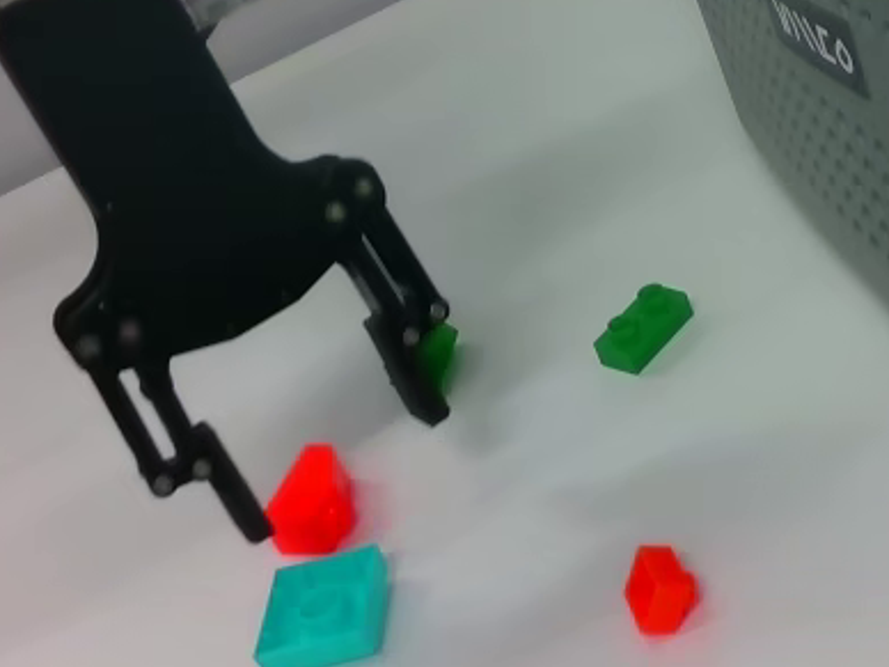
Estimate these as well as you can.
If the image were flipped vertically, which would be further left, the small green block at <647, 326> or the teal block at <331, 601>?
The teal block
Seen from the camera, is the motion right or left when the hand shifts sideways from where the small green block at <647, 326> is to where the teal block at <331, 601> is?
Left
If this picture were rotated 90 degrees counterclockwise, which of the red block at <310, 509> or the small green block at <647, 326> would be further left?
The small green block
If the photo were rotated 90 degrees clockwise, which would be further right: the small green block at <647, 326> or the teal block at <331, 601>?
The small green block
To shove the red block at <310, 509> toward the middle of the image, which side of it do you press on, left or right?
Left
